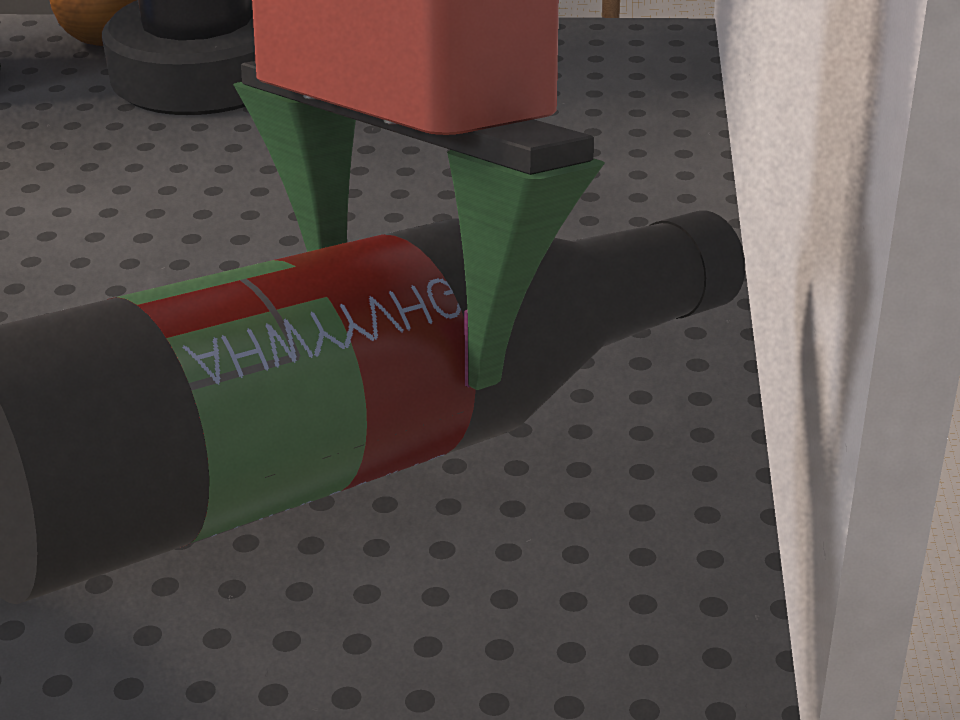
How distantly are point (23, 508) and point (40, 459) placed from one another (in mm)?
12

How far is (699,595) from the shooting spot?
50.1 centimetres

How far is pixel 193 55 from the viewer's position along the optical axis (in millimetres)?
789

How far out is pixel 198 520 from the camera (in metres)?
0.337

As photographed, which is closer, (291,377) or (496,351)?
(291,377)

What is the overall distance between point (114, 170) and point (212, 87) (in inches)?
2.95

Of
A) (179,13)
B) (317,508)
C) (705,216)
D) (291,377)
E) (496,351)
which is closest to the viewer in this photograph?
(291,377)

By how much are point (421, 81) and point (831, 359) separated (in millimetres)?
148

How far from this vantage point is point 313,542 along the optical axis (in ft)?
1.730

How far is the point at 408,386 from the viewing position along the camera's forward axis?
0.361 metres

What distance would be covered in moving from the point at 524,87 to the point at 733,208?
1.266 feet

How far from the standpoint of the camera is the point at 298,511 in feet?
1.775

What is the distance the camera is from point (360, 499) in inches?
21.48

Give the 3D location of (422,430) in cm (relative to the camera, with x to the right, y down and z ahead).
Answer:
(-1.4, 1.7, 37.0)

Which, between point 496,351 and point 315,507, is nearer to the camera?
point 496,351

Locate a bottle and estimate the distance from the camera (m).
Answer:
(297, 383), 0.343 m

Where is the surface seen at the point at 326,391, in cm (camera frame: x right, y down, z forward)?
(-3.5, 0.7, 34.7)

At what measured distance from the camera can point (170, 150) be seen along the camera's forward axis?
0.776 meters
